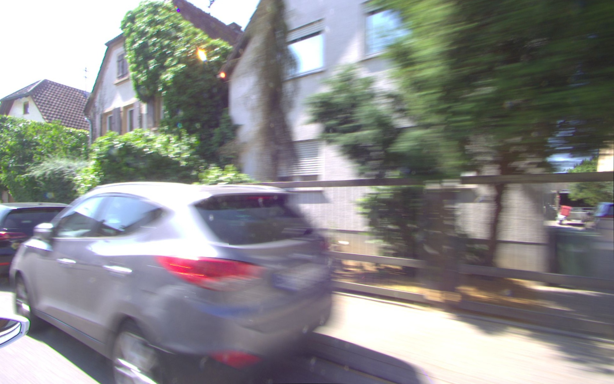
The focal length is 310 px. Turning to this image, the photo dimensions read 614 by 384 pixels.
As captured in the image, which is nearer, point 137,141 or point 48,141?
point 137,141

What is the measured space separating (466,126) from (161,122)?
10.3 metres

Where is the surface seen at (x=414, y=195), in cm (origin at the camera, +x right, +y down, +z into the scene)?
(192, -4, 563)

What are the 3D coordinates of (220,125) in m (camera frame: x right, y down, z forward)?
(-2.94, -2.34, 10.63)

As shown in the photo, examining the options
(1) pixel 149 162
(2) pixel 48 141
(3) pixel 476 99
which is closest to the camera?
(3) pixel 476 99

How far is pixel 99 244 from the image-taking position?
2.63m

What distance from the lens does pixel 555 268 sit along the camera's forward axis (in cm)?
567

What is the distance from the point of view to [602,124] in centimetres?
286

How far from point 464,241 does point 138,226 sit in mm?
3725

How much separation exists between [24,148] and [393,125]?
44.3ft

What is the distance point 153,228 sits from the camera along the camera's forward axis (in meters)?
2.32

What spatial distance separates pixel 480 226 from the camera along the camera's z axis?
5.82 metres

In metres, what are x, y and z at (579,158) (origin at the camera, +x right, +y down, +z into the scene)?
(4.17, -0.58, 4.81)

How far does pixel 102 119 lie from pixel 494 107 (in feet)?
53.0

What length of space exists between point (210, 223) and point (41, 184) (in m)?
11.9

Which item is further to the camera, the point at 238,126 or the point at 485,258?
the point at 238,126

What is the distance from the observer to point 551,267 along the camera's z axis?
536cm

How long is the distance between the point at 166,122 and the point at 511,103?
1020 centimetres

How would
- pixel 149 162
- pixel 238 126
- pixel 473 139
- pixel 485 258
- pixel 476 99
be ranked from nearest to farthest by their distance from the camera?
pixel 476 99
pixel 473 139
pixel 485 258
pixel 149 162
pixel 238 126

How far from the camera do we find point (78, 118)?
2238 centimetres

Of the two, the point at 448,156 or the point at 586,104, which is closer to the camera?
the point at 586,104

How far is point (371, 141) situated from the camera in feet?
14.0

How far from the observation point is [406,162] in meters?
4.09
